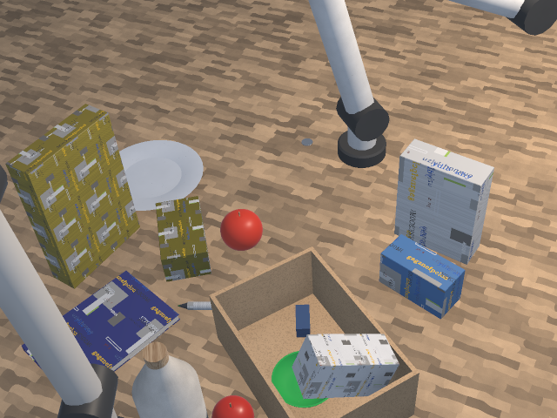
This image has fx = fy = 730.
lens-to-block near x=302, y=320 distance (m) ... 1.27
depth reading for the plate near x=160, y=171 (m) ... 1.61
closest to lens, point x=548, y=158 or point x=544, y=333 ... point x=544, y=333
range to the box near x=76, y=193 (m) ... 1.30
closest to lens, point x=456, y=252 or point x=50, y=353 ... point x=50, y=353
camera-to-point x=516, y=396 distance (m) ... 1.17
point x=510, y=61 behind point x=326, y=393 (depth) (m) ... 0.76
